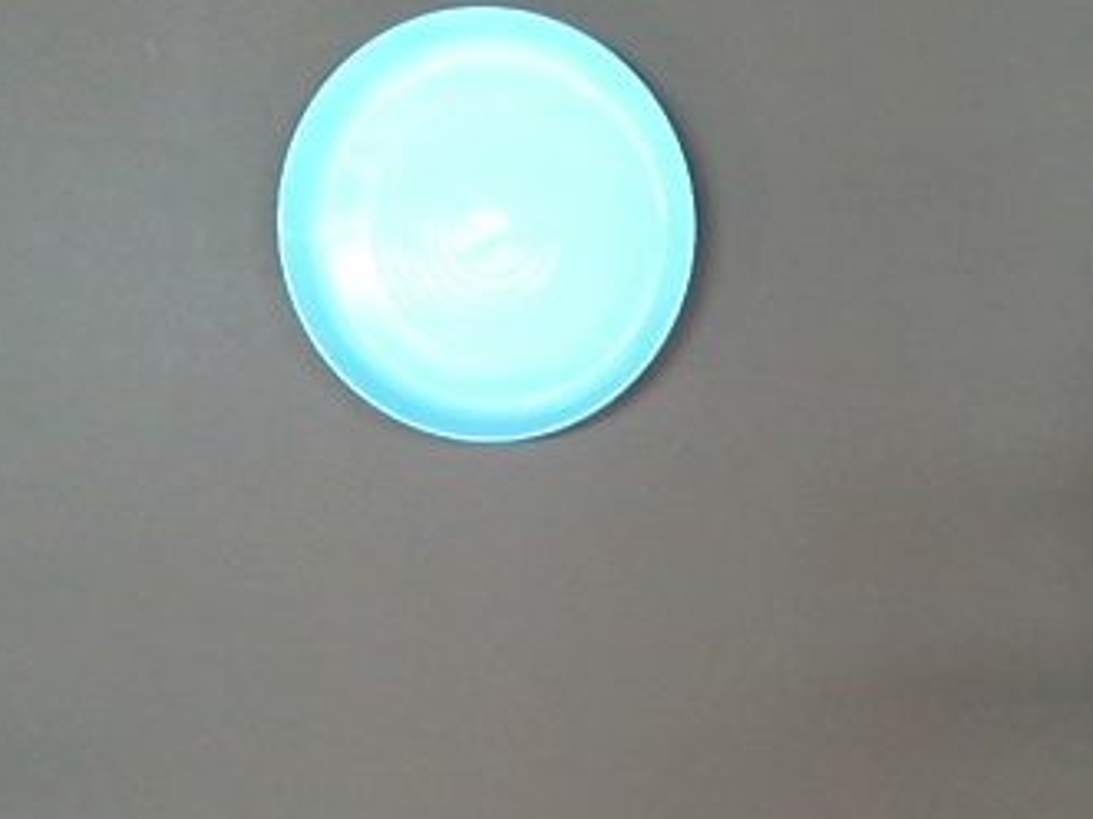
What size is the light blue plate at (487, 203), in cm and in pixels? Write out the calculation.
Physical span ≈ 18.6 cm
Edges: (487, 8), (487, 440)
Span in the image = 440 − 8 = 432 px
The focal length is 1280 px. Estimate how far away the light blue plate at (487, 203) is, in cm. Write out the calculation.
Distance = focal length × physical span / span in the image = 1280 × 18.6 / 432 = 55.1 cm
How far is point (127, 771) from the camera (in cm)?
63.9
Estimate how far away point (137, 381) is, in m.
0.600
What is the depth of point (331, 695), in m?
0.627
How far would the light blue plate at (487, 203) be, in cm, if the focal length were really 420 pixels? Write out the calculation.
Distance = focal length × physical span / span in the image = 420 × 18.6 / 432 = 18.1 cm
